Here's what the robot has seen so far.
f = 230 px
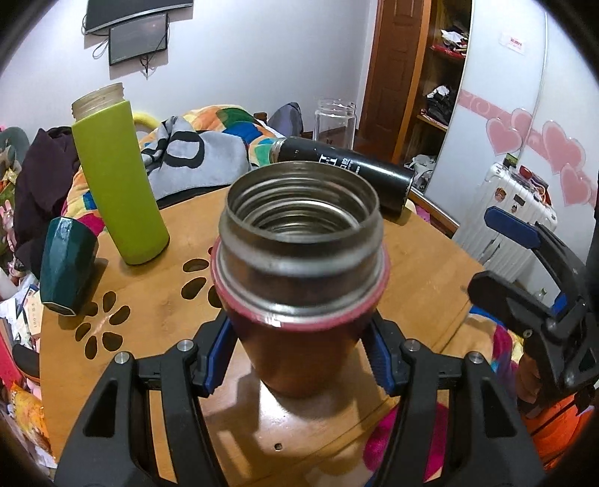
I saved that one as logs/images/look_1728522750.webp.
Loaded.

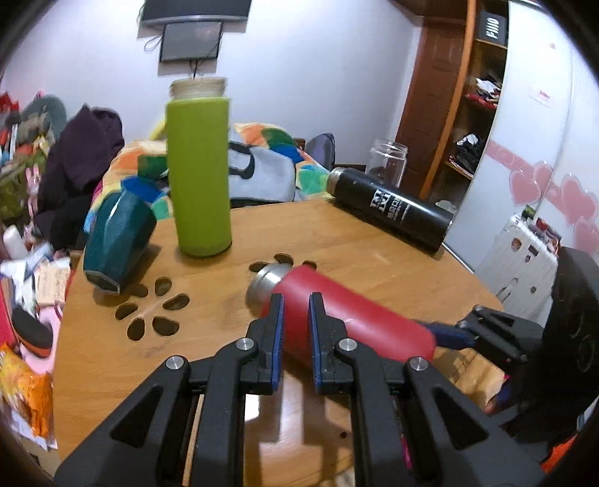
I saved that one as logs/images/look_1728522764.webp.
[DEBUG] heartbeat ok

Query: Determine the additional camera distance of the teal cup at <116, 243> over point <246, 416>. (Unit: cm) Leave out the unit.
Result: 4.5
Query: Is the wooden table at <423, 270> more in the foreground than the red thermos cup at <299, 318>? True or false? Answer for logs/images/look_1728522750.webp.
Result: false
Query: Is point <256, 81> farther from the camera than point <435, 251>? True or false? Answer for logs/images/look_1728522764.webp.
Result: true
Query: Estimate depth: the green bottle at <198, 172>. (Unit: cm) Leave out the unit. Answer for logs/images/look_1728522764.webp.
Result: 18.8
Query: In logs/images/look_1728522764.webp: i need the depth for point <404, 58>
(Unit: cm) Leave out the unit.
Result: 167.6
